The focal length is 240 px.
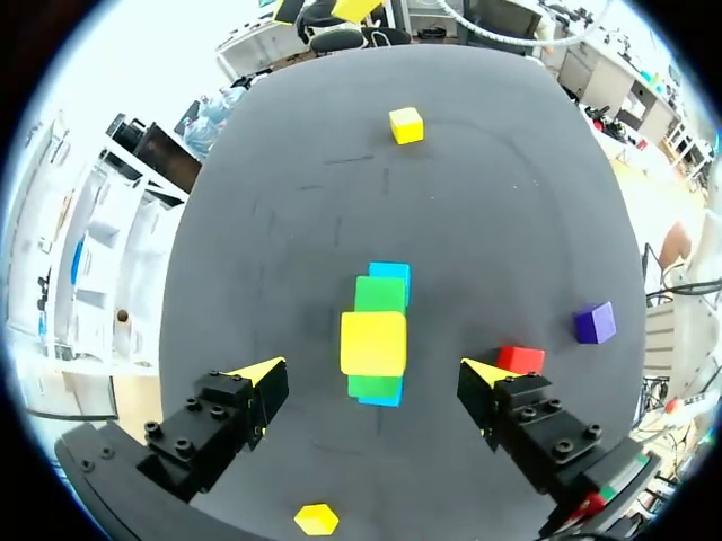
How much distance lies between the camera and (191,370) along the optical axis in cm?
22.5

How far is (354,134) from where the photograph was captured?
26.3cm

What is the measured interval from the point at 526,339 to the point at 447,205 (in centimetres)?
14.6

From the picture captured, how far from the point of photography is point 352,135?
0.263 metres

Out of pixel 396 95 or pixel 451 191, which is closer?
pixel 451 191

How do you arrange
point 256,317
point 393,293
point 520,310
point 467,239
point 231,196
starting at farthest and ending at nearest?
point 231,196, point 256,317, point 467,239, point 520,310, point 393,293

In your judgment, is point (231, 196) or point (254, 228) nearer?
point (254, 228)

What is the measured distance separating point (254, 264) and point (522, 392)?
0.853 ft

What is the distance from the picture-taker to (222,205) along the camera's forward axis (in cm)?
27.8

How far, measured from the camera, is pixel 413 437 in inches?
6.62

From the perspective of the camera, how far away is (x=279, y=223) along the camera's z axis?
0.247 meters

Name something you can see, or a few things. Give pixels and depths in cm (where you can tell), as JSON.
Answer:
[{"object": "green cube", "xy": [367, 387], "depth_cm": 13.3}, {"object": "top yellow cube", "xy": [372, 344], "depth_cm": 12.1}, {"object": "purple cube", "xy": [595, 322]}]

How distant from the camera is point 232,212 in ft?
0.883

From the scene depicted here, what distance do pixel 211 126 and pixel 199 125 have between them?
4.23 inches

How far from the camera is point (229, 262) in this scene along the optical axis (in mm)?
249

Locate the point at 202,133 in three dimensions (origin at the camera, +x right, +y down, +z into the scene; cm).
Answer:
(-119.4, -100.2, 112.9)

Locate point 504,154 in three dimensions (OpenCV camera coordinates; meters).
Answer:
(0.154, -0.140, 0.219)

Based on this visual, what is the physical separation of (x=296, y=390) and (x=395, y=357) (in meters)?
0.133
